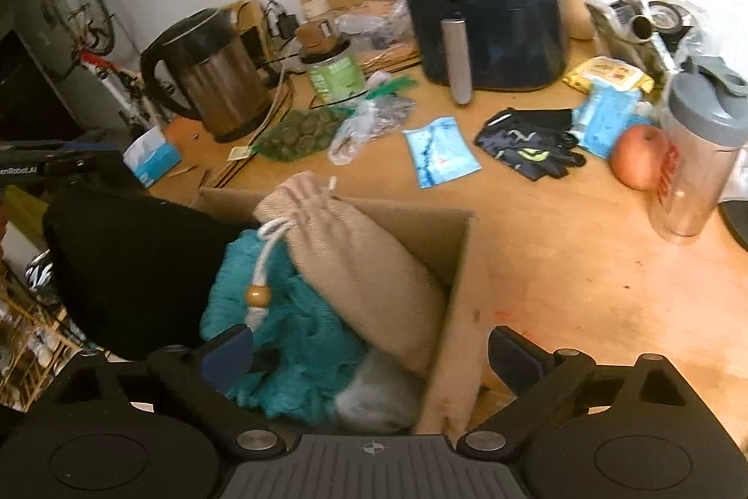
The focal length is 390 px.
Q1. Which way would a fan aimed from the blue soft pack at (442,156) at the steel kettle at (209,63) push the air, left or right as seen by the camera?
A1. left

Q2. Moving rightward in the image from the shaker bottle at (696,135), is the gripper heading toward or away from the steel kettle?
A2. away from

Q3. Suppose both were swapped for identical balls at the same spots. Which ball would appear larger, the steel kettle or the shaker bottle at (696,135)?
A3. the shaker bottle

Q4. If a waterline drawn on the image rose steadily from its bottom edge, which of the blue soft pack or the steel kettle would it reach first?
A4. the blue soft pack

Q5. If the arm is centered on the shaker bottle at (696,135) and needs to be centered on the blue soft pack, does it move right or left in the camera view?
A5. left

